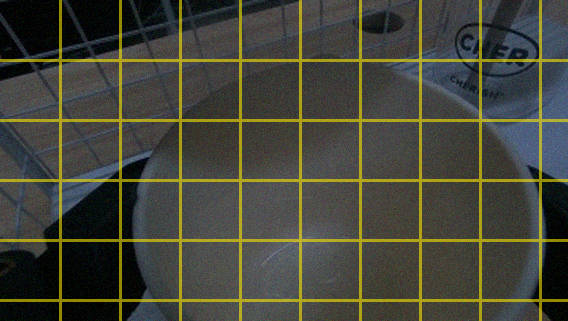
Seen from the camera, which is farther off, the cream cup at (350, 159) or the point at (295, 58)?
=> the point at (295, 58)
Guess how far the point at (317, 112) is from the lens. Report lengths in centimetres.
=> roughly 10 centimeters
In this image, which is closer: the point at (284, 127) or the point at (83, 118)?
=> the point at (284, 127)
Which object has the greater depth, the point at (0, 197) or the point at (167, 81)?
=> the point at (167, 81)
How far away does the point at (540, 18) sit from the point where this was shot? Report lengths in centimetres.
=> roughly 15 centimeters
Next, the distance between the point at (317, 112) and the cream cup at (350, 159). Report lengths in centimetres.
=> roughly 2 centimeters
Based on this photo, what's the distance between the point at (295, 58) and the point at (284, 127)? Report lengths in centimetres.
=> roughly 20 centimeters
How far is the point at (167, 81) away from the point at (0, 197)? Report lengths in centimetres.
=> roughly 14 centimeters
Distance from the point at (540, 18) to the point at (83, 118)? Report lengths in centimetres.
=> roughly 29 centimeters
